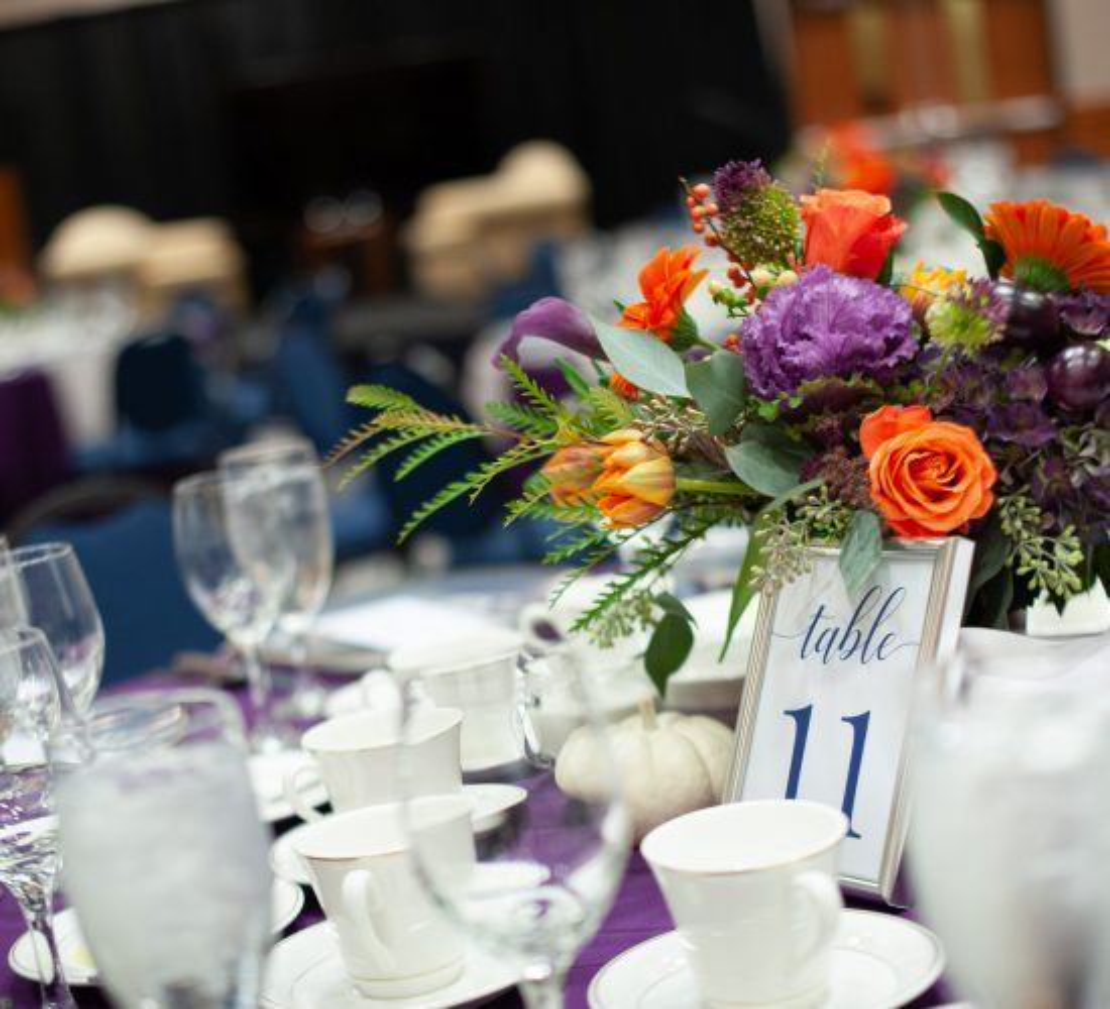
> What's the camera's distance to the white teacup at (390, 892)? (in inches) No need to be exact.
51 inches
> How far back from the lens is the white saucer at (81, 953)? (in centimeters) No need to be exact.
144 centimeters
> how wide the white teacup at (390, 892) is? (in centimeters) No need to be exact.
8 centimeters
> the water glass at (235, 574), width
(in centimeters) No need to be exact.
7 centimeters
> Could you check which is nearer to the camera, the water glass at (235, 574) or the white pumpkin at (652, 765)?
the white pumpkin
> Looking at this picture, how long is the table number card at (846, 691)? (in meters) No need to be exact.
0.15 meters
